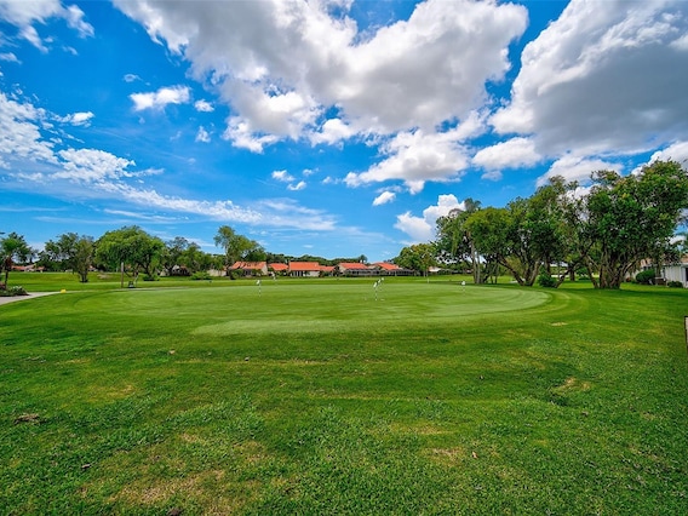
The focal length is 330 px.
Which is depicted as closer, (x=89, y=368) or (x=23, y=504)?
(x=23, y=504)

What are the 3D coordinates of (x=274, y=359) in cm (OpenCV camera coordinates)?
(-132, 191, 608)

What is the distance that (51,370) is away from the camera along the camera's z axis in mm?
5403

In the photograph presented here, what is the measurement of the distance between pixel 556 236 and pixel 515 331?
2517 centimetres

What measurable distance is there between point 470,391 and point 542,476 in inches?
74.4

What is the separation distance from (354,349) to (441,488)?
408 centimetres

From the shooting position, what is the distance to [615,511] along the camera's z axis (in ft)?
8.27

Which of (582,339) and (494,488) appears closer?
(494,488)

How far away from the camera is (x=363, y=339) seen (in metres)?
7.44

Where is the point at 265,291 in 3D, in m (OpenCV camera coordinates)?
(-6.38, 2.73, 26.16)

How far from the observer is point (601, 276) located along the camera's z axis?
28.3 meters

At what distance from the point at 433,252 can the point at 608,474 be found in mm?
58128

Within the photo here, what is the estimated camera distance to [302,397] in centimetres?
441

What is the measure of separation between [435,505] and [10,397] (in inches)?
214

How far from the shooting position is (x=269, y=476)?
2771 mm

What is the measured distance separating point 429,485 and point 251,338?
5.48 m

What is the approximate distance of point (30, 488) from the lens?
2492 mm

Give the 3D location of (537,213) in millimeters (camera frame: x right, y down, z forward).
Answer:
(17583, -4002, 30770)

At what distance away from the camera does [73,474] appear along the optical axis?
2.71 meters

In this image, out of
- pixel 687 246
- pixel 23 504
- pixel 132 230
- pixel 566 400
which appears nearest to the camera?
pixel 23 504

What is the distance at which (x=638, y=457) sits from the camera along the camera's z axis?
324 cm

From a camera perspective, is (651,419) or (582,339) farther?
(582,339)

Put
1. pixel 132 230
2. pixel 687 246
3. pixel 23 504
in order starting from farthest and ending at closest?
pixel 132 230 → pixel 687 246 → pixel 23 504
